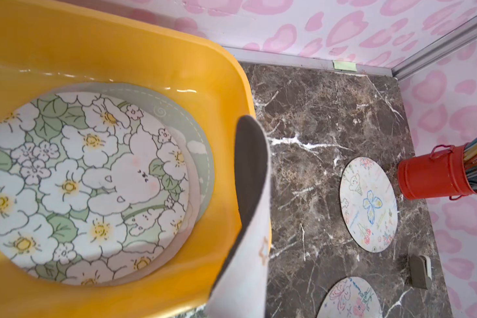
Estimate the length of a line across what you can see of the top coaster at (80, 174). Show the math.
Actual size ≈ 17.8 cm
Edge pixels: (76, 92), (83, 284)
Size in the image = sqrt((83 - 76)^2 + (284 - 92)^2) = 192 px
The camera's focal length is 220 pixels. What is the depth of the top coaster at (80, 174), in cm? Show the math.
Distance = focal length * actual size / size in the image = 220 * 17.8 / 192 = 20.4 cm
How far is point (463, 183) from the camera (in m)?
0.41
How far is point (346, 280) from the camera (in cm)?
38.4
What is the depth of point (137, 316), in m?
0.18
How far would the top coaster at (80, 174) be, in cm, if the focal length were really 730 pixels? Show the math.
Distance = focal length * actual size / size in the image = 730 * 17.8 / 192 = 67.7 cm
